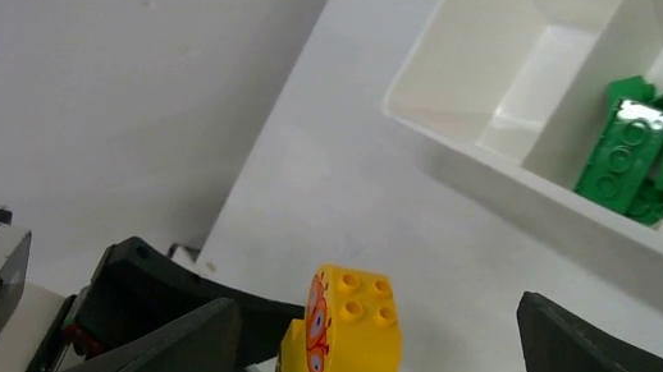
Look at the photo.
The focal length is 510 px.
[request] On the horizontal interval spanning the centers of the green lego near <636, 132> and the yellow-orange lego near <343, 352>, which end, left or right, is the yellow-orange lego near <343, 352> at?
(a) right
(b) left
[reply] (b) left
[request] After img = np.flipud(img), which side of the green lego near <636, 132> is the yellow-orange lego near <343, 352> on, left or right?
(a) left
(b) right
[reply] (a) left
